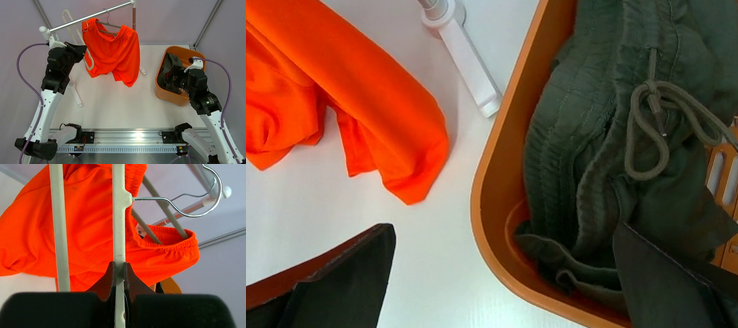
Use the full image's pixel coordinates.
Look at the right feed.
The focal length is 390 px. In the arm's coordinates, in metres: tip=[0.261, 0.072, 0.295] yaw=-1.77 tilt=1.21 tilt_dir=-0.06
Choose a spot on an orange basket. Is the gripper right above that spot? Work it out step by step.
Orange basket: pixel (493, 187)
Where the gripper would land: (572, 266)
Gap right in the picture ≈ -0.056 m
Gap up in the picture ≈ 0.060 m
Picture right, in the arm's axes = (cos(yaw), sin(yaw)) = (cos(-1.77), sin(-1.77)) = (-0.198, -0.980)
Picture up, in the arm's axes = (-sin(yaw), cos(yaw)) = (0.980, -0.198)
Move = gap right × picture right + gap up × picture up = -0.056 × (-0.198, -0.980) + 0.060 × (0.980, -0.198) = (0.070, 0.043) m
Target = tip + move = (0.261, 0.072) + (0.070, 0.043) = (0.331, 0.115) m
Length of the move = √(0.070² + 0.043²) = 0.082 m
Lined up (within 0.02 m)? 0.082 ≥ 0.02, so no
